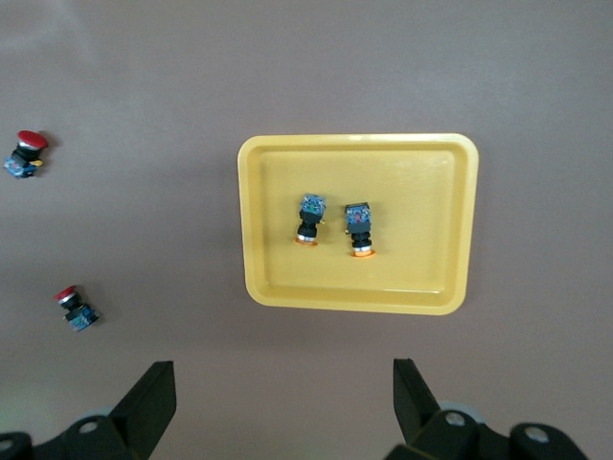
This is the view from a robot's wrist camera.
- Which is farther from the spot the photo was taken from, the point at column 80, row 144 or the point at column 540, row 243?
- The point at column 80, row 144
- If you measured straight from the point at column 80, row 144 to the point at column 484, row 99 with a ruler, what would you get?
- 24.6 inches
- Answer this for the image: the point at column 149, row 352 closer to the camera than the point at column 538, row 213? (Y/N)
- N
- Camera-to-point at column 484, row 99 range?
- 19.3 inches
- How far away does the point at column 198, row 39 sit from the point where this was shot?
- 21.1 inches
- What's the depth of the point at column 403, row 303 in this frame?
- 22.2 inches
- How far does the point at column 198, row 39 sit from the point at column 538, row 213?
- 21.5 inches
